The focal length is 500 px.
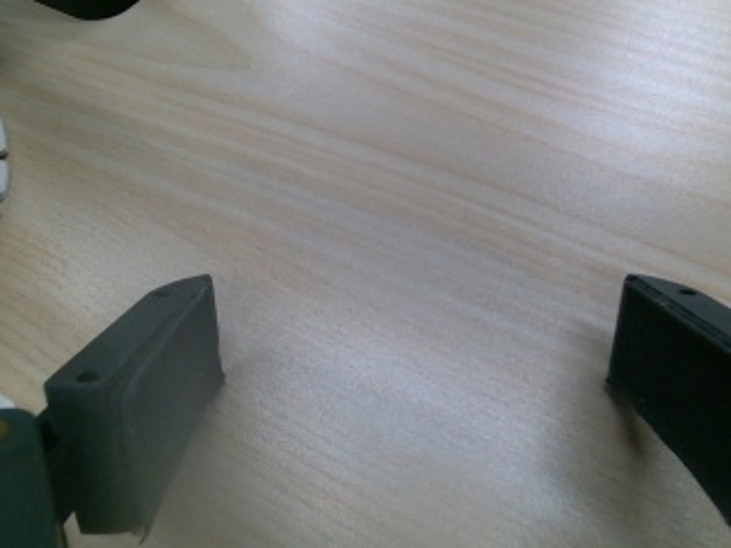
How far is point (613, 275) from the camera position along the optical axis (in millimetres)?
112

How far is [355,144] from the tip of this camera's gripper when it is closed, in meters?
0.047

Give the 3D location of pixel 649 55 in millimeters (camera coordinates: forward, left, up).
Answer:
(146, -85, 65)

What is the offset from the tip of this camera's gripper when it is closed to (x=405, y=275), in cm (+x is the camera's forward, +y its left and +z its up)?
(0.1, 0.1, 0.6)

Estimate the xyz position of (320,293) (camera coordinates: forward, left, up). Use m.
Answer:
(0.112, 0.010, -0.004)

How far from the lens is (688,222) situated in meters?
0.119

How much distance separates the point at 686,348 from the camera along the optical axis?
0.072 metres

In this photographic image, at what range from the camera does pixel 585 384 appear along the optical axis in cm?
10.1

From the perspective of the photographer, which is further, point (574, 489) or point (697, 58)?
point (697, 58)

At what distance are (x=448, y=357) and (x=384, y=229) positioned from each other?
35 millimetres

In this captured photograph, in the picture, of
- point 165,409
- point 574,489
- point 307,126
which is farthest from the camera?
point 307,126

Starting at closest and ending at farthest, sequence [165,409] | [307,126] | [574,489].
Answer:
[165,409], [574,489], [307,126]

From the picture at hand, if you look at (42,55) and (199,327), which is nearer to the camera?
(199,327)

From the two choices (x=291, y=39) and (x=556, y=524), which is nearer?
(x=556, y=524)

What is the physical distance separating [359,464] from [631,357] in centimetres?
5.3

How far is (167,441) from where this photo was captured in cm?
7.2

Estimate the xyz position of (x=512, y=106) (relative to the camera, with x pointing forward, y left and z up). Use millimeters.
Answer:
(138, -41, 47)

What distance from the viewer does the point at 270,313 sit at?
0.361 feet

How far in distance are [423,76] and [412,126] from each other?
0.020m

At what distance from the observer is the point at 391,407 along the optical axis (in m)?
0.100

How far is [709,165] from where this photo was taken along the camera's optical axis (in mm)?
127

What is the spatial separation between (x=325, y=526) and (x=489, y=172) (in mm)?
90

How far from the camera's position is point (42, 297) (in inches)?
4.45

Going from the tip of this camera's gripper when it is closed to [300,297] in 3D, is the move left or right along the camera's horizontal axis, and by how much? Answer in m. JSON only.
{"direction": "left", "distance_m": 0.025}

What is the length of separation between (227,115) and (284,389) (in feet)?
0.262

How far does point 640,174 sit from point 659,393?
0.070m

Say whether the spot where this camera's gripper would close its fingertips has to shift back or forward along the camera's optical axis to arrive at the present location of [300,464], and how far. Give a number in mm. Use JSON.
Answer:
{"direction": "back", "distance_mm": 17}
